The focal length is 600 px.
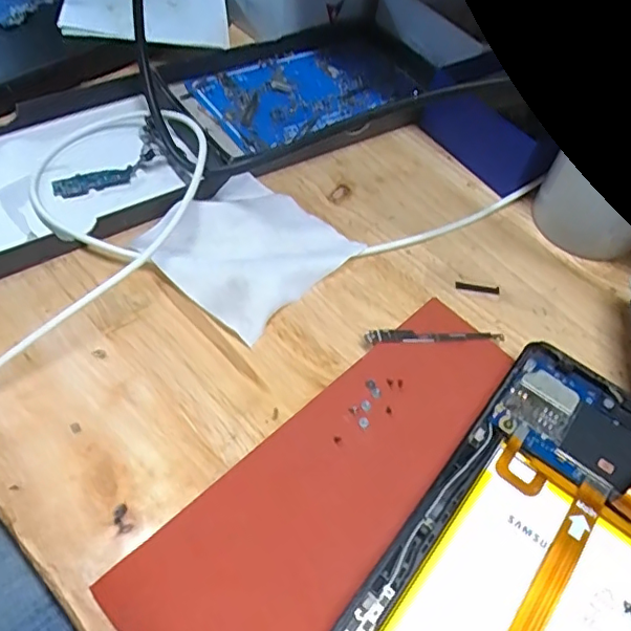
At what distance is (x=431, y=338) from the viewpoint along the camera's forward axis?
279mm

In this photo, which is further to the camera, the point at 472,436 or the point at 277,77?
the point at 277,77

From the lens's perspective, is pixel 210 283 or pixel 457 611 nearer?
pixel 457 611

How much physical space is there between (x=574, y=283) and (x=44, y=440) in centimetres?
27.3

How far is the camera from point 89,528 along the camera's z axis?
22.3 centimetres

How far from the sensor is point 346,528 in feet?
0.734

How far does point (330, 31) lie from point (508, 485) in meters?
0.331

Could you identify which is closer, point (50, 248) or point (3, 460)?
point (3, 460)

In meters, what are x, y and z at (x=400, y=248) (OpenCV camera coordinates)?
(0.046, -0.036, 0.322)

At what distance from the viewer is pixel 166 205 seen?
12.10 inches

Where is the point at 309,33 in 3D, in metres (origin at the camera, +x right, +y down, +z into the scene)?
(-0.004, -0.195, 0.411)

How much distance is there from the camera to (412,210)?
0.346 meters

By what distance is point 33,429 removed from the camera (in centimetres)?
24.6

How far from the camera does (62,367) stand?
0.262 meters

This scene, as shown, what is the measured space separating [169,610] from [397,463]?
10.1 centimetres

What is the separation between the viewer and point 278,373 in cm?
26.6

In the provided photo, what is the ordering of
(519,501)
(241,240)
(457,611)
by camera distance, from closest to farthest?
(457,611), (519,501), (241,240)

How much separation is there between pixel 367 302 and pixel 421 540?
0.393 ft

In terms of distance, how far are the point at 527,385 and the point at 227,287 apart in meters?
0.144

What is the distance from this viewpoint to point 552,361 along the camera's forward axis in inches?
10.80

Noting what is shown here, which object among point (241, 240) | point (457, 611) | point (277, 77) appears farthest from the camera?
point (277, 77)

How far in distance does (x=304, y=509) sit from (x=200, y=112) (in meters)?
0.251

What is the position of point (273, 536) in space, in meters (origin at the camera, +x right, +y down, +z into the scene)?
(-0.016, 0.081, 0.217)
